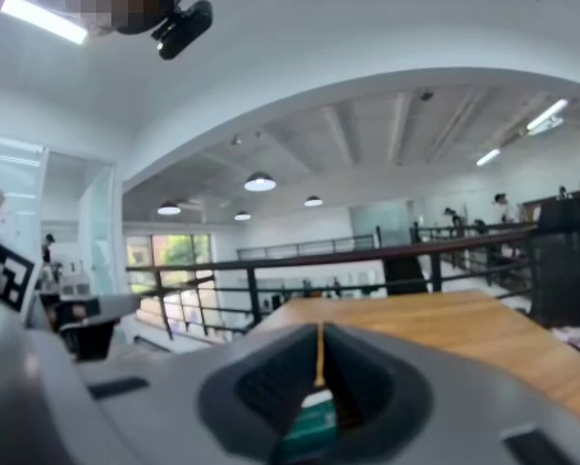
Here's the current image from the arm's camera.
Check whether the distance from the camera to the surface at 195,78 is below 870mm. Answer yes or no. No.
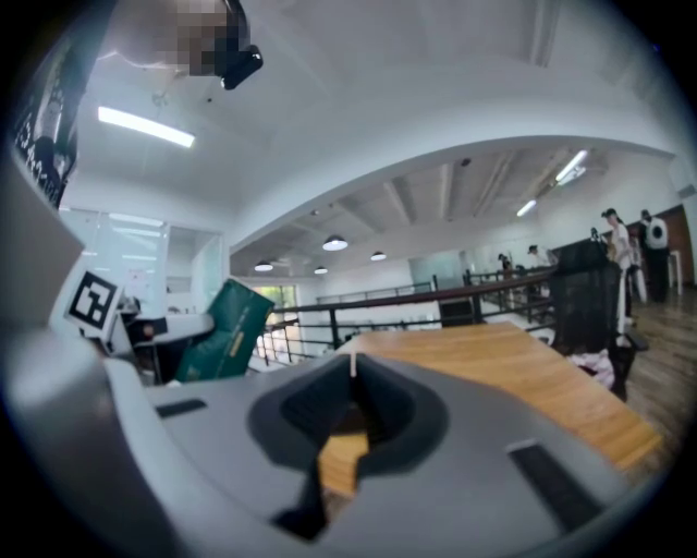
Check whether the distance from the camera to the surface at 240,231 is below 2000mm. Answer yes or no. No.
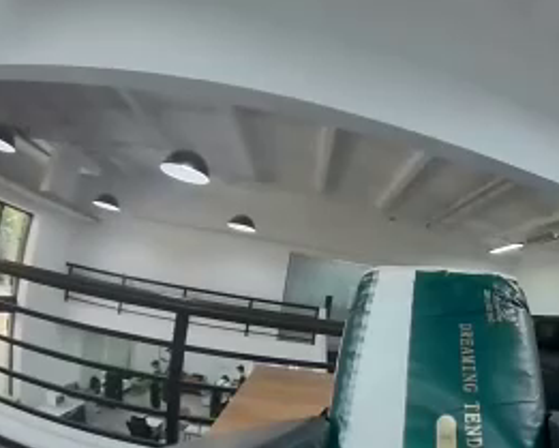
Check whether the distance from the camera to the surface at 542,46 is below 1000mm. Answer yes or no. No.
